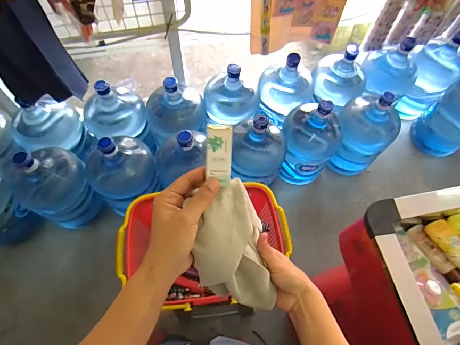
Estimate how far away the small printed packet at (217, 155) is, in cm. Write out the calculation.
Endpoints: (224, 125), (221, 186)
Actual size: about 7.0 cm
Size in the image = sqrt((224 - 221)^2 + (186 - 125)^2) = 61 px
Focal length: about 300 px
Depth = focal length * actual size / size in the image = 300 * 7.0 / 61 = 34.4 cm
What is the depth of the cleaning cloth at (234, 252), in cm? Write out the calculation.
Endpoints: (232, 178), (260, 309)
Actual size: about 18.1 cm
Size in the image = sqrt((260 - 232)^2 + (309 - 178)^2) = 134 px
Depth = focal length * actual size / size in the image = 300 * 18.1 / 134 = 40.5 cm
